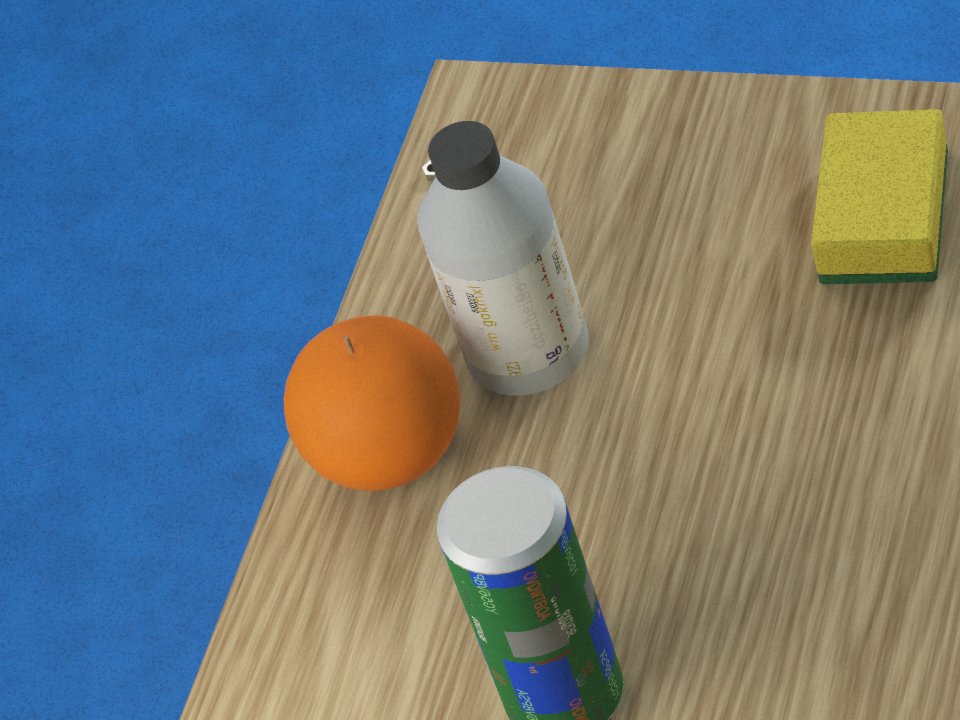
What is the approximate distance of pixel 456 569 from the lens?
118.3 centimetres

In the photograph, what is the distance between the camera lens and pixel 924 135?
140.6cm

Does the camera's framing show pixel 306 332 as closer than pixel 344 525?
No

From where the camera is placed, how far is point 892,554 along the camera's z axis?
1293mm

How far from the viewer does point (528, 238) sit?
1.326m

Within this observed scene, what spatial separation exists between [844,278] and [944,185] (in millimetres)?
73

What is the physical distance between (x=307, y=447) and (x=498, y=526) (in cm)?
18.7

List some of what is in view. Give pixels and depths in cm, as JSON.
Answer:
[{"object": "bottle", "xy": [500, 265], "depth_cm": 132.8}]

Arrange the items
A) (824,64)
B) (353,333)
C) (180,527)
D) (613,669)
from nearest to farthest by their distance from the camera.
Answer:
1. (613,669)
2. (353,333)
3. (180,527)
4. (824,64)

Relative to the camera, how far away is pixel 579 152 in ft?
4.889

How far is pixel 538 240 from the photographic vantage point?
133.3cm

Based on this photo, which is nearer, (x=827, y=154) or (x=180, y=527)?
(x=827, y=154)

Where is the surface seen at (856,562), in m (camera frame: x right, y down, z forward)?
(0.165, 0.089, 1.294)

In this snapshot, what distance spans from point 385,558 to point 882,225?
0.277 meters

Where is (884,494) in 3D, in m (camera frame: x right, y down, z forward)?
(0.180, 0.060, 1.314)

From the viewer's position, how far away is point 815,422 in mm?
1348

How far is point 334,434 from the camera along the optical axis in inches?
52.37
